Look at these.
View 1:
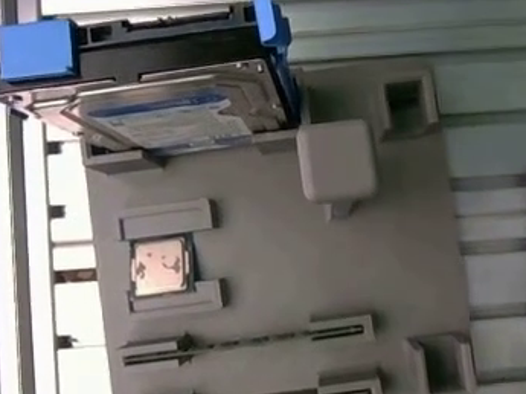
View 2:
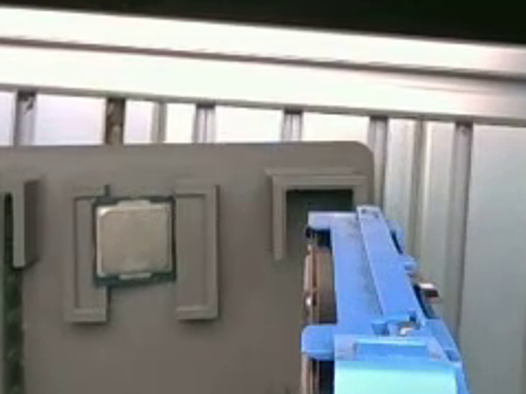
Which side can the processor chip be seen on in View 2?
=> Left
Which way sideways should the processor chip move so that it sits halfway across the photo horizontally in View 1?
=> Right
